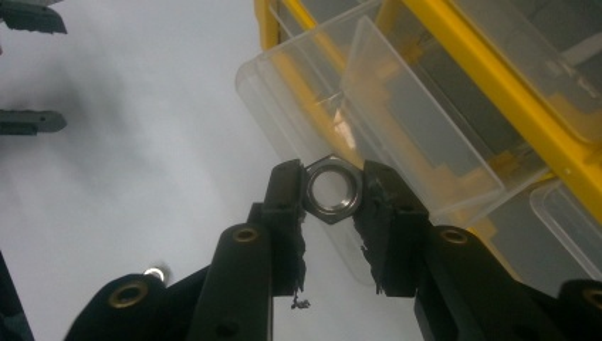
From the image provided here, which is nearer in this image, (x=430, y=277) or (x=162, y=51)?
(x=430, y=277)

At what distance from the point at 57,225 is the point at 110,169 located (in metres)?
0.07

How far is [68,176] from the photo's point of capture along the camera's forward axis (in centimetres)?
32.1

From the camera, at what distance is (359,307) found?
0.995ft

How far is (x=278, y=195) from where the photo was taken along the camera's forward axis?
0.279 feet

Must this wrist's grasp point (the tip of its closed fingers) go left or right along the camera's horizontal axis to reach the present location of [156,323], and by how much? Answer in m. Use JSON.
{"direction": "left", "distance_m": 0.035}

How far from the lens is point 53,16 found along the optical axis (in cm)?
25.4

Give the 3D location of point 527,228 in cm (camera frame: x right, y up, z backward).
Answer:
(13.0, -3.3, -17.6)

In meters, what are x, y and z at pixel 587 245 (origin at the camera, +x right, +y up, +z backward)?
(0.125, -0.033, -0.134)

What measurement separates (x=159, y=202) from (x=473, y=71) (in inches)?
11.75

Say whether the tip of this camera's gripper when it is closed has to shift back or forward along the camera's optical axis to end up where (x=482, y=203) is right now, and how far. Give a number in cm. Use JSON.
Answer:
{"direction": "forward", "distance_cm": 4.0}

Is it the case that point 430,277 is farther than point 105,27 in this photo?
No

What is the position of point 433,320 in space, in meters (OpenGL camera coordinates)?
(0.029, -0.033, -0.068)

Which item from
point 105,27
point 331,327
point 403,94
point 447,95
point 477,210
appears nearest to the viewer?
point 477,210

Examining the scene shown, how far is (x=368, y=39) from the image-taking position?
172 mm

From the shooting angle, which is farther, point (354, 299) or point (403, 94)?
point (354, 299)

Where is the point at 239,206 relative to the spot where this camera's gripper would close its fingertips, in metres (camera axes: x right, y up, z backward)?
(-0.073, -0.032, -0.212)

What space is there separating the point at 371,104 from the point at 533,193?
0.363ft

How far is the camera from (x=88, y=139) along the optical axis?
1.097ft

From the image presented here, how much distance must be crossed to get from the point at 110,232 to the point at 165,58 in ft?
0.69

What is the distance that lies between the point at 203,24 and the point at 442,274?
1.359 ft

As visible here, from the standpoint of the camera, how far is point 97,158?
32.9cm

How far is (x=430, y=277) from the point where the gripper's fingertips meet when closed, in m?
0.05

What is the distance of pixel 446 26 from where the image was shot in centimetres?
14.3

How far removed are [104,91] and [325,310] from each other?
342 millimetres

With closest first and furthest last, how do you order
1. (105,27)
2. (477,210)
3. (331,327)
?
(477,210), (331,327), (105,27)

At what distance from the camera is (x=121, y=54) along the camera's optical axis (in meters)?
0.37
